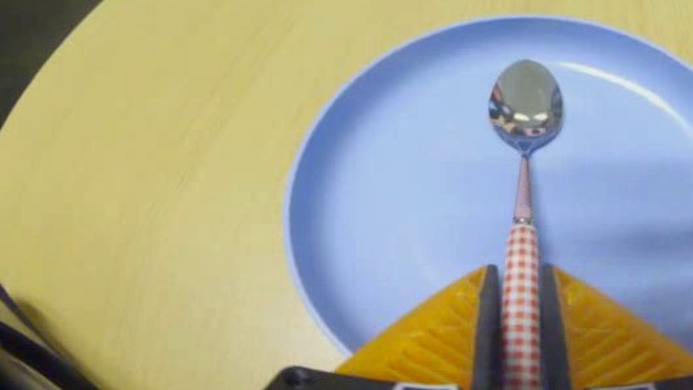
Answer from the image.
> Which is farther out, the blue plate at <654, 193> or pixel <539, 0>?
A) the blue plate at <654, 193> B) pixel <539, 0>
B
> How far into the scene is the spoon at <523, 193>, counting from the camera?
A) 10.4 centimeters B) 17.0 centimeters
B
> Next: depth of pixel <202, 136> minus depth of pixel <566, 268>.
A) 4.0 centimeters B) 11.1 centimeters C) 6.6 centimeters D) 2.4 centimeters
B
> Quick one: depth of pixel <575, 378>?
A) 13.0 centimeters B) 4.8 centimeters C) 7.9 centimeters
C
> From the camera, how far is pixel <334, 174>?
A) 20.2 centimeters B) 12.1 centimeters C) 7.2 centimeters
A
